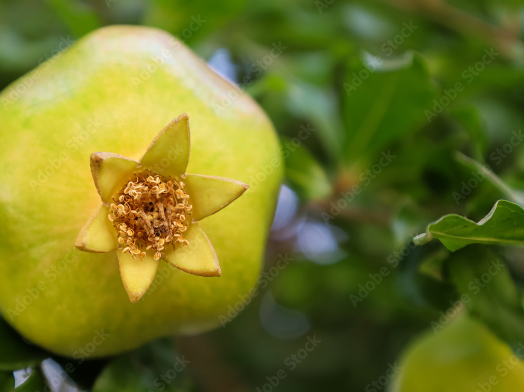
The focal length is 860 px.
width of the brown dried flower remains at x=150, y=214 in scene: 2 cm.
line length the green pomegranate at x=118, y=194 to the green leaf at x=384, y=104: 11 cm.
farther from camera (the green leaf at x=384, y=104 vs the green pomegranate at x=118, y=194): The green leaf.
